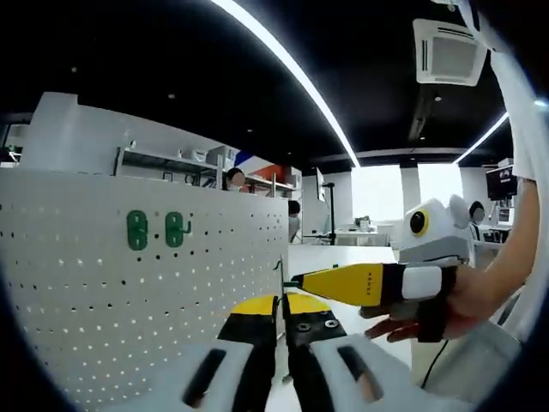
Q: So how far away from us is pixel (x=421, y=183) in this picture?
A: It's roughly 170.4 inches from the lens.
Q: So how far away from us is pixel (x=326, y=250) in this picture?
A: It's roughly 66.0 inches from the lens.
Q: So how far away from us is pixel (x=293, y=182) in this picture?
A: It's roughly 187.1 inches from the lens.
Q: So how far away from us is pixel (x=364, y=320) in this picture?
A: It's roughly 17.5 inches from the lens.
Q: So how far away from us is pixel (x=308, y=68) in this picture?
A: It's roughly 71.0 inches from the lens.
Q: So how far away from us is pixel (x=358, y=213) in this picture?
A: It's roughly 203.2 inches from the lens.
